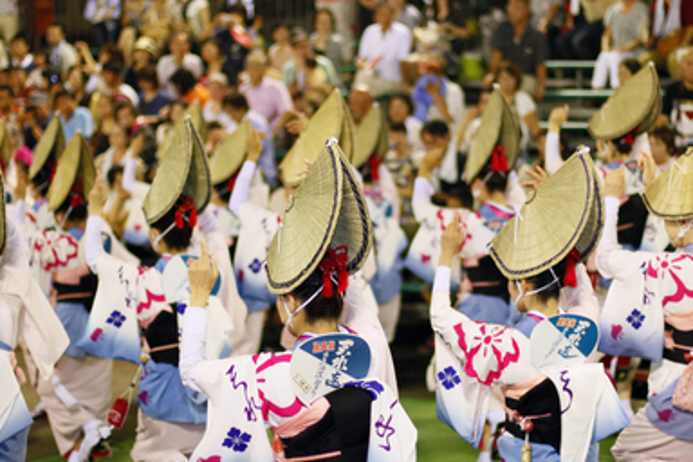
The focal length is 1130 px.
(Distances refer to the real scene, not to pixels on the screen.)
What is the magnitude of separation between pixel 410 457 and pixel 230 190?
4.23 meters

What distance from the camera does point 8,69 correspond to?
510 inches

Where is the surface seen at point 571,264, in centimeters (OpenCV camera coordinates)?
(74, 11, 372)

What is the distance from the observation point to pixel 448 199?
274 inches

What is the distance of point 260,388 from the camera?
313cm

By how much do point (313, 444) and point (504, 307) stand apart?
334 centimetres

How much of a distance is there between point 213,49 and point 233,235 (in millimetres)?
3956

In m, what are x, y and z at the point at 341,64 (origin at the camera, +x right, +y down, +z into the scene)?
(-0.04, -1.69, 11.48)

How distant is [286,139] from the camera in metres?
9.34

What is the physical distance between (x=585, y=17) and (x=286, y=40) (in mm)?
2970

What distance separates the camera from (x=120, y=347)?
16.8 feet

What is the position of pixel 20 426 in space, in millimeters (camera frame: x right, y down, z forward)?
(-1163, 700, 4070)

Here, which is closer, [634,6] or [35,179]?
[35,179]

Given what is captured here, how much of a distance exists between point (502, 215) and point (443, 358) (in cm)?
253

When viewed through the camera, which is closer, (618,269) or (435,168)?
(618,269)

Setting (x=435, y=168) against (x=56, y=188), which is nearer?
(x=56, y=188)

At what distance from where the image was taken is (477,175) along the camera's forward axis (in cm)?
638

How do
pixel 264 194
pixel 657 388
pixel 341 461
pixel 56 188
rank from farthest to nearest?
pixel 264 194, pixel 56 188, pixel 657 388, pixel 341 461

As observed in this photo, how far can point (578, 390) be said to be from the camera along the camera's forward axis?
3.59 m

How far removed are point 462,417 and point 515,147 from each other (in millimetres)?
2844

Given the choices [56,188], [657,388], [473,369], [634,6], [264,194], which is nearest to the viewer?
[473,369]

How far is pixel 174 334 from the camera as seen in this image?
466cm

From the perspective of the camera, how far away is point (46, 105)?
11.5 meters
